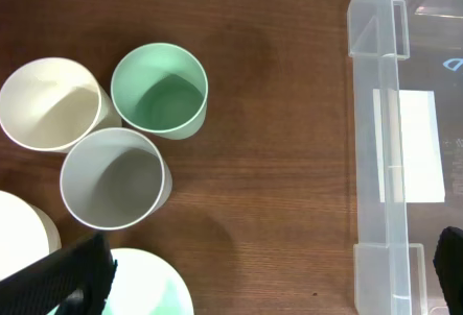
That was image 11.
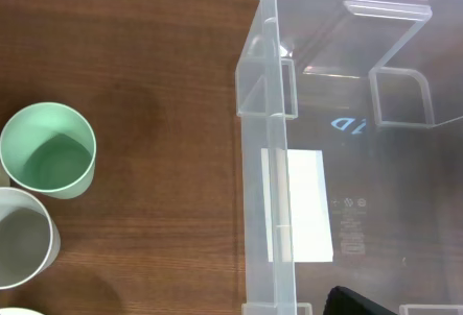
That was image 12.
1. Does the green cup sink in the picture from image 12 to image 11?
no
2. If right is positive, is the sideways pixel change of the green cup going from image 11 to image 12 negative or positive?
negative
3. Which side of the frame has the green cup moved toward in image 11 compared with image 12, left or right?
right
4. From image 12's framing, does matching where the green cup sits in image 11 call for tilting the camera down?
yes
